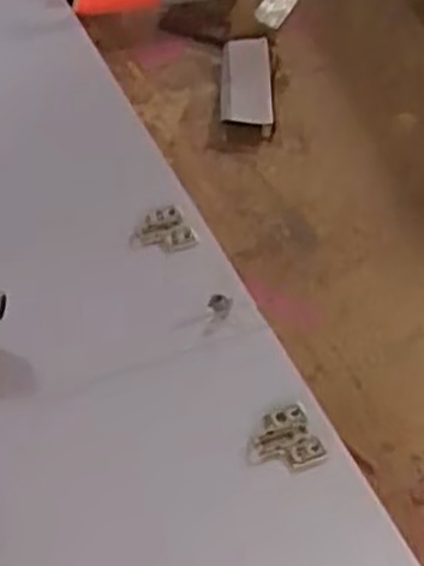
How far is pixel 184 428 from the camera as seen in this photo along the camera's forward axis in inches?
24.08

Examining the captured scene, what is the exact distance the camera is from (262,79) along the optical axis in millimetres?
925

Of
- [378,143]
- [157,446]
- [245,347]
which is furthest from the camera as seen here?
[378,143]

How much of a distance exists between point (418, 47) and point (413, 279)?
1.256 feet

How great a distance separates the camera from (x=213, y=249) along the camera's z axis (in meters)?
0.720

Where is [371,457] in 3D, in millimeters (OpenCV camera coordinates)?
(122, 134, 643)

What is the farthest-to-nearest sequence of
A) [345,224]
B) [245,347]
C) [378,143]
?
[378,143] → [345,224] → [245,347]

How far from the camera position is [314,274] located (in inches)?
30.24

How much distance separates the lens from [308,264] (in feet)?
2.557

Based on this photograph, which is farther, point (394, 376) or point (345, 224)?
point (345, 224)

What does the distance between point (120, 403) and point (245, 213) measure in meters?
0.272

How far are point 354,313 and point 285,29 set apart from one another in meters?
0.460

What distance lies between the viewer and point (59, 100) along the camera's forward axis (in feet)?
2.823

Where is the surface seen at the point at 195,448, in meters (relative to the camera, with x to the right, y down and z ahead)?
(-0.012, 0.121, 0.604)

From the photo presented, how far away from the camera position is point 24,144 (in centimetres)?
84.5

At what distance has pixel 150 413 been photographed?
616 mm

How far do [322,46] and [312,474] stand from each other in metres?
0.601

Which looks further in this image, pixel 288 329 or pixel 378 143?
pixel 378 143

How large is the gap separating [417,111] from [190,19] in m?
0.294

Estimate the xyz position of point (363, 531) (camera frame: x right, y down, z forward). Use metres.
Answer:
(0.103, 0.169, 0.570)

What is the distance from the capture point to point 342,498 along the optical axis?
58.4 centimetres

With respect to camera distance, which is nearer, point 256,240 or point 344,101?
point 256,240

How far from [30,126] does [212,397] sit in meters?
0.375
